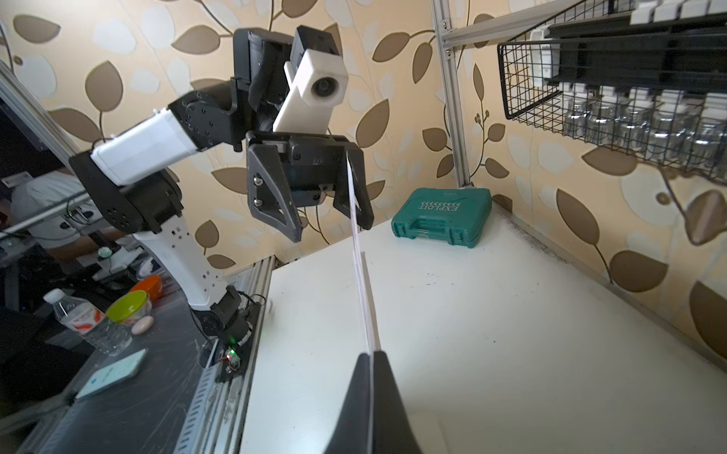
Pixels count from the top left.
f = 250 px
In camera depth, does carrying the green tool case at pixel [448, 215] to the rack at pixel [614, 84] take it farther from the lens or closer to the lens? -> closer
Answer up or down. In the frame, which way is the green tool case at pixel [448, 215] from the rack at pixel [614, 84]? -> down
